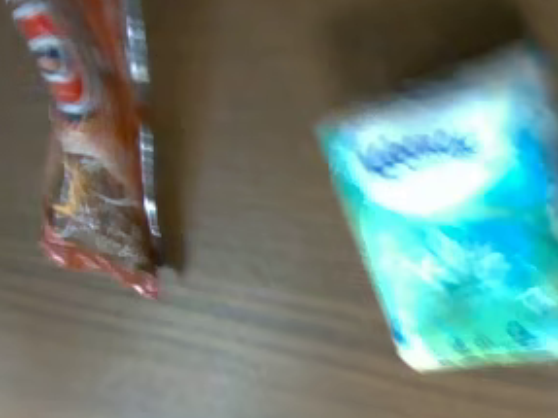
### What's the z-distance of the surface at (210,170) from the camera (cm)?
about 22.7 cm

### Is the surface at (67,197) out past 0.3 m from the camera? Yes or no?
no

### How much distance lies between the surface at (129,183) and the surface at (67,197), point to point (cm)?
about 2.1 cm

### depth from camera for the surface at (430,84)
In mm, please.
about 173 mm

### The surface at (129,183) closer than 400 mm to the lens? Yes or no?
yes

